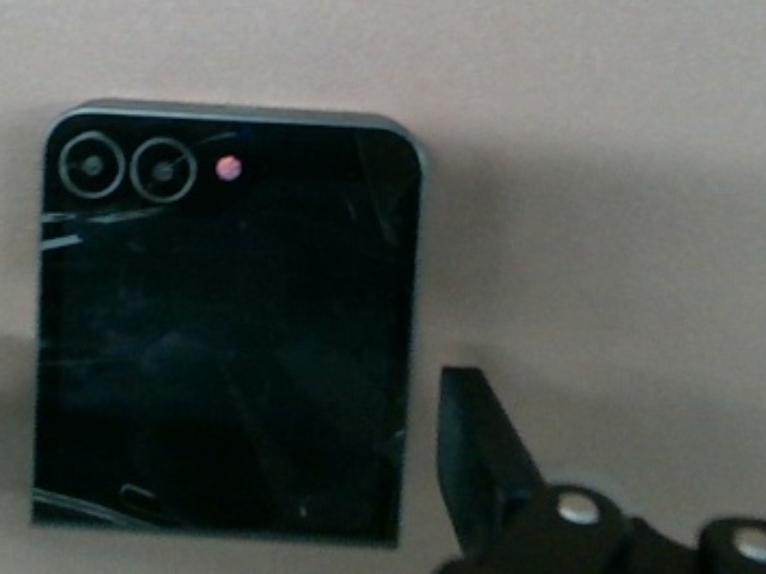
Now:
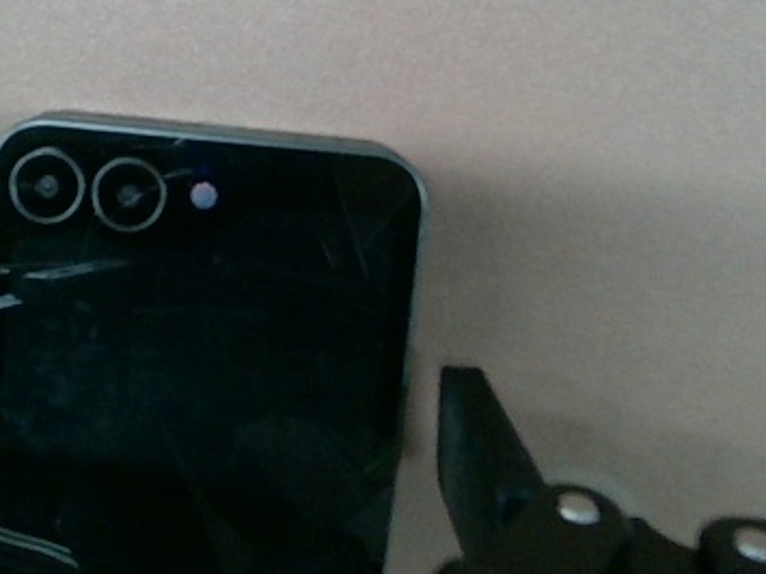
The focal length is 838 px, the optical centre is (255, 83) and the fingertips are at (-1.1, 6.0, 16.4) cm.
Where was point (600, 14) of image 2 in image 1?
out of view
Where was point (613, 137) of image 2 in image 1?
[600, 102]
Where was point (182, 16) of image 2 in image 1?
[203, 10]
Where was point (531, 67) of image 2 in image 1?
[520, 42]
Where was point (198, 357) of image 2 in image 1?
[230, 310]
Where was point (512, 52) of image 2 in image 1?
[502, 29]
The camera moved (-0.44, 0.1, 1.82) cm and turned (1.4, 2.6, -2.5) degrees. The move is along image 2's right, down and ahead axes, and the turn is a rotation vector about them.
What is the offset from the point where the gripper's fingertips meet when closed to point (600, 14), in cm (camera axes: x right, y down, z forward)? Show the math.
Match in image 1: out of view, so can't triangulate
Depth ≈ 15.2 cm
Right of the camera = (x - centre x) × depth / focal length = (600 - 255) × 15.2 / 838 = 6.3 cm
Down from the camera = (y - centre y) × depth / focal length = (14 - 83) × 15.2 / 838 = -1.3 cm
Offset = (right, down, depth) - fingertips = (6.3, -1.3, 15.2) - (-1.1, 6.0, 16.4) = (7.4, -7.3, -1.2) cm
Is that point where the fingertips would close? no
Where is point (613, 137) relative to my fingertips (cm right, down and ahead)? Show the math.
Match in image 1: (600, 102)
Lens distortion: small
Corrected for the turn = (600, 102) rotated by (-1.4, -2.6, 2.5) degrees = (555, 136)
Parallax in x = 555 - 613 = -58 px
Pixels from centre = 555 - 255 = 300 px
Depth = (focal length × move right - pixels from centre × move ahead) / parallax = (838 × (-0.44) - 300 × 1.82) / (-58) = (-368.72 - 546) / (-58) = -914.72 / (-58) = 15.8 cm
Right of the camera = (x - centre x) × depth / focal length = (613 - 255) × 15.8 / 838 = 6.7 cm
Down from the camera = (y - centre y) × depth / focal length = (137 - 83) × 15.8 / 838 = 1.0 cm
Offset = (right, down, depth) - fingertips = (6.7, 1.0, 15.8) - (-1.1, 6.0, 16.4) = (7.8, -5.0, -0.6) cm
Is that point where the fingertips would close? no
